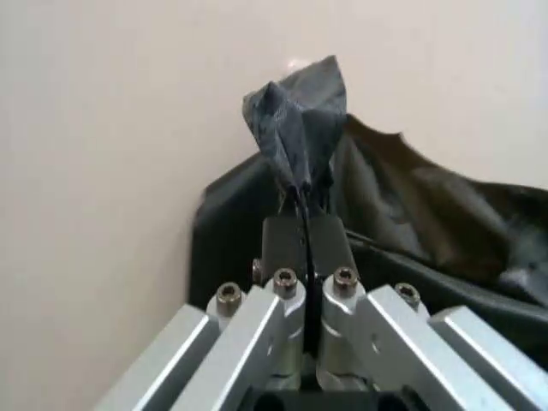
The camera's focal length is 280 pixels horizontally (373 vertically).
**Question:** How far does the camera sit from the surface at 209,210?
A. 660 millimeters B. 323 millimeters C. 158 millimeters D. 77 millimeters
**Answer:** B. 323 millimeters

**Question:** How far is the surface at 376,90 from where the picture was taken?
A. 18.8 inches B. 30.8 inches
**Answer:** A. 18.8 inches

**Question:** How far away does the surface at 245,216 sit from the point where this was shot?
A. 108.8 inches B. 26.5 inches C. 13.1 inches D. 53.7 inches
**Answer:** C. 13.1 inches

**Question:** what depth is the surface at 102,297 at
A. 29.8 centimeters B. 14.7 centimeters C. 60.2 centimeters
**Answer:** A. 29.8 centimeters

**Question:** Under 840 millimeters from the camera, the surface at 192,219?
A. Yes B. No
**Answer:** A. Yes

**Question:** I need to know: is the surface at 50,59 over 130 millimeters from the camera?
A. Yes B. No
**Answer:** A. Yes

